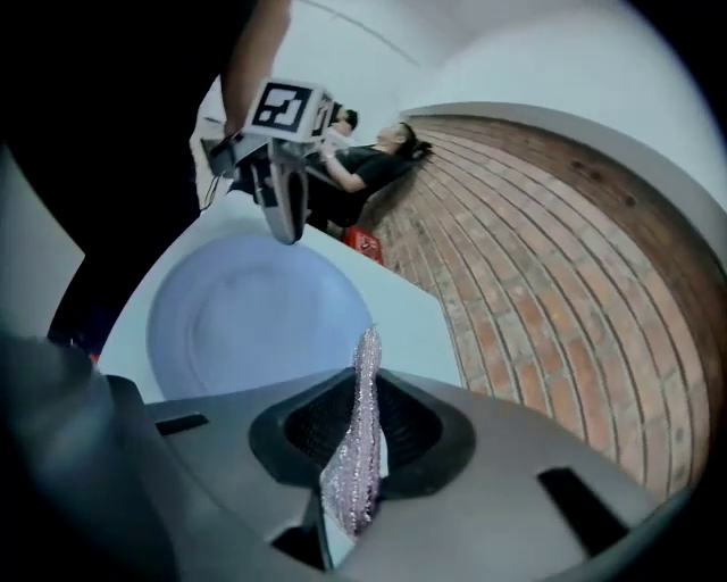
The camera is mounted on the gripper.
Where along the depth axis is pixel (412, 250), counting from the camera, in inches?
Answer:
roughly 28.7 in
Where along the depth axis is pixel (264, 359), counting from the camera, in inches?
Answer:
roughly 6.1 in
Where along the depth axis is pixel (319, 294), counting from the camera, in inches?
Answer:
roughly 9.6 in
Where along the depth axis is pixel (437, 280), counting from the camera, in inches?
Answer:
roughly 22.2 in
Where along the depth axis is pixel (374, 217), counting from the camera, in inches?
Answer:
roughly 47.8 in
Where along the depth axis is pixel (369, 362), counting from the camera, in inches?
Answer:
roughly 4.3 in
